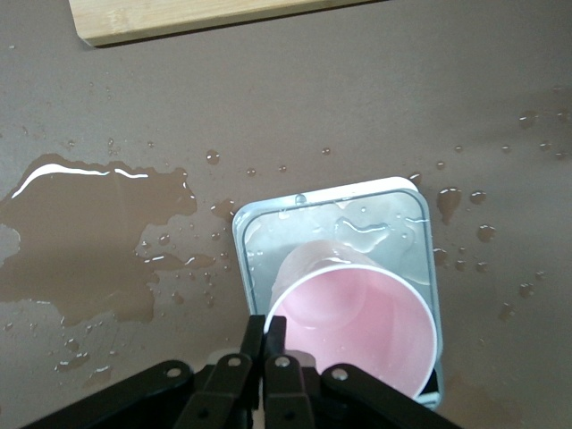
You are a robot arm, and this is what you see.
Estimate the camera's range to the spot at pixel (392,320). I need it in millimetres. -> 187 mm
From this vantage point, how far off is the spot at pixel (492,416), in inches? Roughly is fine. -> 12 in
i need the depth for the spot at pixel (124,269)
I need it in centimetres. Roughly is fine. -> 28 cm
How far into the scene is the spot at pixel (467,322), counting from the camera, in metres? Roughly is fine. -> 0.30 m
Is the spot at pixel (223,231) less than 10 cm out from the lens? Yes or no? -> No
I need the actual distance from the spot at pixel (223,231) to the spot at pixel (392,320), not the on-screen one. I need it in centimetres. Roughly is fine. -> 15 cm
